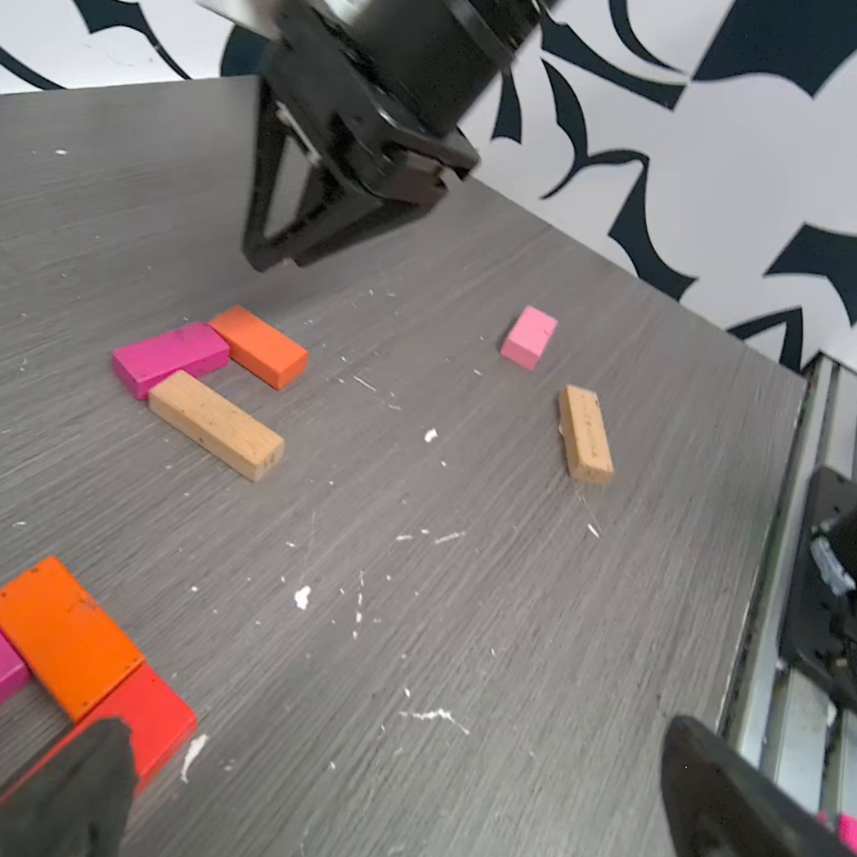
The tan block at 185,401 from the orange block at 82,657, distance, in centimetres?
13.5
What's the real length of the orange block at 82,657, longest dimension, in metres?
0.059
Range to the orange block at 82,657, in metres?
0.207
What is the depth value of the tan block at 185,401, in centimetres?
30.1
